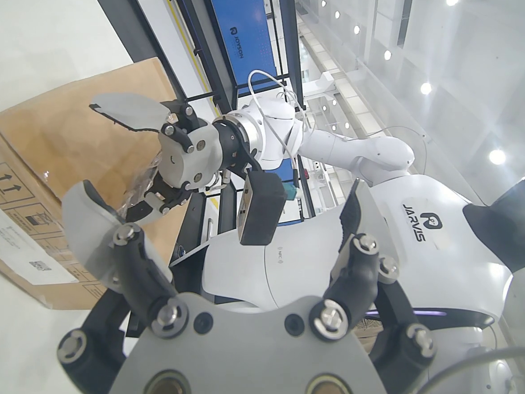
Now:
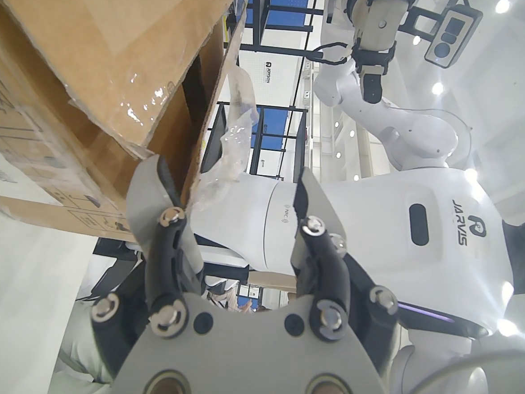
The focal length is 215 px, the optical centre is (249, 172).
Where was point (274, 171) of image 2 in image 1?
[298, 214]
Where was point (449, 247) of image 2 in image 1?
[410, 247]
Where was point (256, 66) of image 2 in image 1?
hidden
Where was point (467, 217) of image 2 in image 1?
[419, 215]
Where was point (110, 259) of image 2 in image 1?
hidden
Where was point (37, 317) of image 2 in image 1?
hidden
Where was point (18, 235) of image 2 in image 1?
[74, 315]
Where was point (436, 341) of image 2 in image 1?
[443, 338]
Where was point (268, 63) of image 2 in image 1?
hidden
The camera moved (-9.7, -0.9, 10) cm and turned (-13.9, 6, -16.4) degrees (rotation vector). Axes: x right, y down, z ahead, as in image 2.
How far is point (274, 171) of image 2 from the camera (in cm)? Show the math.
In image 1: (298, 214)
Lens distortion: small
Without the rotation = (298, 214) rotated by (13.9, -6, 16.4) degrees = (268, 170)
Parallax in x = 268 - 274 = -6 px, too small to triangulate
Estimated depth ≈ 430.8 cm
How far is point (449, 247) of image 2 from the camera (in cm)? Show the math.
In image 1: (410, 247)
Lens distortion: too large to triangulate
Estimated depth ≈ 29.6 cm
